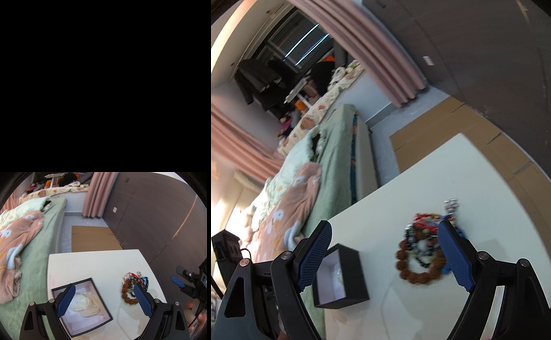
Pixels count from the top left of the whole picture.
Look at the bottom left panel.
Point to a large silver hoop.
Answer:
(80,302)

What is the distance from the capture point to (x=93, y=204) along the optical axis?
4.032ft

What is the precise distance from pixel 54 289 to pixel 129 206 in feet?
3.798

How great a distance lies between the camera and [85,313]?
0.587 ft

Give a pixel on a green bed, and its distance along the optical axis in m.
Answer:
(42, 249), 0.265 m

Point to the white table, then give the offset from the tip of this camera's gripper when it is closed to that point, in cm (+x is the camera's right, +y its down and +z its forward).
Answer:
[103, 265], offset (-0.1, -2.2, 17.0)

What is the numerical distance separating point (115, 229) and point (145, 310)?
1320 mm

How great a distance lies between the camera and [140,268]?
34.1 cm

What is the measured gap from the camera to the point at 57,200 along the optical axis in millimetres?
714

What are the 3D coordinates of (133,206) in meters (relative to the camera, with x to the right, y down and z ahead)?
(0.374, -0.700, 0.775)

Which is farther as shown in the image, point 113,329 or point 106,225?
point 106,225

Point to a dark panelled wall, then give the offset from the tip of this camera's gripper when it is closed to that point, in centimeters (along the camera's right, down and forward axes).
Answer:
[155,217], offset (49.7, -46.6, 43.4)

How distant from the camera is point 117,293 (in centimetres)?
24.5

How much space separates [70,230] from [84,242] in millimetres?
356

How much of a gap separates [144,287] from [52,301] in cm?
28.3

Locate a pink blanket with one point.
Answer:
(17, 236)

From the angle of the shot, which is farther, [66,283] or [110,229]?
[110,229]

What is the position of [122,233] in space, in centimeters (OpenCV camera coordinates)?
(26.9, -41.0, 107.6)

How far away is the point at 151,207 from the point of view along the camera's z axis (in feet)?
1.857

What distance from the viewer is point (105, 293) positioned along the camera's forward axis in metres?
0.236

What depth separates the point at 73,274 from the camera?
244mm

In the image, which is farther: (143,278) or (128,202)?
(128,202)
